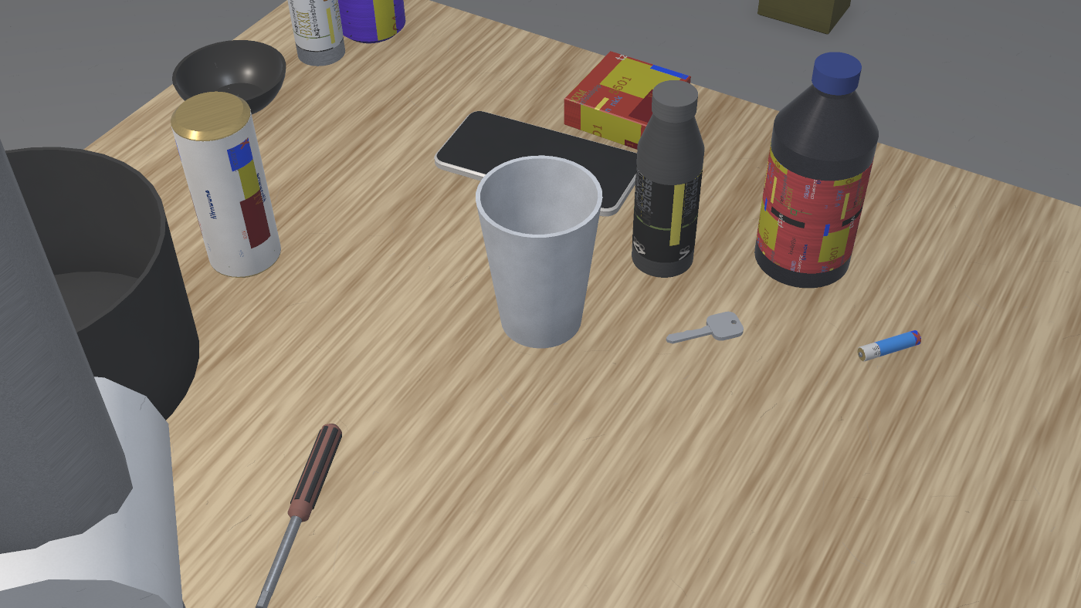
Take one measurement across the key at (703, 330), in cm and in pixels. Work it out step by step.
Physical size ≈ 5.4 cm
Edge pixels: (666, 339), (740, 322)
Size in pixels = sqrt((740 - 666)^2 + (339 - 322)^2) = 76 px
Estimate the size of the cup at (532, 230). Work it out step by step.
Physical size ≈ 12.9 cm
Edge pixels: (514, 340), (545, 155)
Size in pixels = sqrt((545 - 514)^2 + (340 - 155)^2) = 188 px
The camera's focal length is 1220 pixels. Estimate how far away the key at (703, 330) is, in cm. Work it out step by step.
Depth = focal length * physical size / size in pixels = 1220 * 5.4 / 76 = 86.7 cm
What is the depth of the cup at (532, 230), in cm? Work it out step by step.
Depth = focal length * physical size / size in pixels = 1220 * 12.9 / 188 = 83.7 cm
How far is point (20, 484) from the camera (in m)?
0.422
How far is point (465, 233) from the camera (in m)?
0.930
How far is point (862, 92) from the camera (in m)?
2.545
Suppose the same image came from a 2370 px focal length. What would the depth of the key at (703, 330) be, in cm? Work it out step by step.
Depth = focal length * physical size / size in pixels = 2370 * 5.4 / 76 = 168.4 cm
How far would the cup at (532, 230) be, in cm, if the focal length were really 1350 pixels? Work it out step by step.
Depth = focal length * physical size / size in pixels = 1350 * 12.9 / 188 = 92.6 cm
